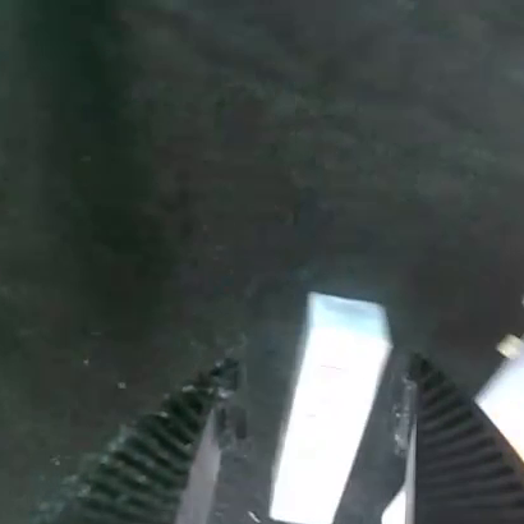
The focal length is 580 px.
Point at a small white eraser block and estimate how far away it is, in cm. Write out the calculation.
Location: (330, 414)
Endpoints: (291, 405), (367, 420)
Span in pixels = √((367 - 291)² + (420 - 405)²) = 77 px
True span ≈ 1.9 cm
Distance from the camera = focal length × true span / span in pixels = 580 × 1.9 / 77 = 14.3 cm
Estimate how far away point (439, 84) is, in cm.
11.2
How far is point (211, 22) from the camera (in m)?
0.11
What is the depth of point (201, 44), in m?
0.11
